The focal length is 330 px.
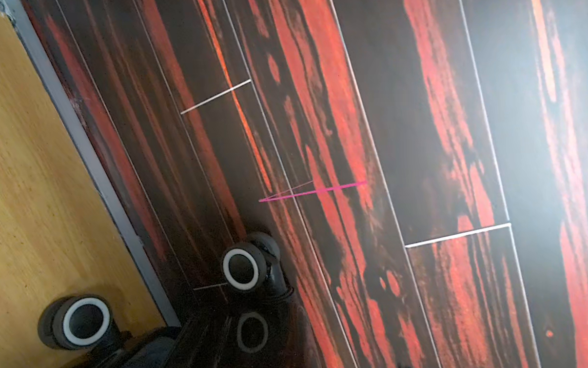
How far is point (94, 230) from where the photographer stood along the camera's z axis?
46.3cm

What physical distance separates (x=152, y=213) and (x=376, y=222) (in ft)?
1.039

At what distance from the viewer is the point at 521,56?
290 millimetres

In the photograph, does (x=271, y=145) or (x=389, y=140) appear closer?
(x=389, y=140)

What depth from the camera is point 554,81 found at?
0.288 meters

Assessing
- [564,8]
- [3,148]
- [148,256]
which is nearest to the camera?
[564,8]

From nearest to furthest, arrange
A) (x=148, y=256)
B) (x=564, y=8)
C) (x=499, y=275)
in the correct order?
(x=564, y=8), (x=499, y=275), (x=148, y=256)

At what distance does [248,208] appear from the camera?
1.395 feet

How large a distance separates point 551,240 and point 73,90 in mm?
603

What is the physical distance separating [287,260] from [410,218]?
0.164 meters

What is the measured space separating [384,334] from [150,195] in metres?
0.365

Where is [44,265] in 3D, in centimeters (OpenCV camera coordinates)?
(-29.5, 9.1, 39.6)

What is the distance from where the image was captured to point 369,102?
341mm

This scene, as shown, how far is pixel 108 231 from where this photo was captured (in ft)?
1.575

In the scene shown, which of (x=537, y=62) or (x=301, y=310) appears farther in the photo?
(x=301, y=310)

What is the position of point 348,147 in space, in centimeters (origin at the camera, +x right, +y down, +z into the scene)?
(6.1, -3.8, 36.3)

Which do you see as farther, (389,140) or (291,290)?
(291,290)

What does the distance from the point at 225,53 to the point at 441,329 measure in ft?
1.305

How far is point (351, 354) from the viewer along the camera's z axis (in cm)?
43.7

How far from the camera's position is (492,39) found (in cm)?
29.3

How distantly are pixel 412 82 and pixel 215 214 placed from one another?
28.6 centimetres

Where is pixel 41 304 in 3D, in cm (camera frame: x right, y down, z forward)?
(-29.0, 13.0, 38.2)

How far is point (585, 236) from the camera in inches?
12.30
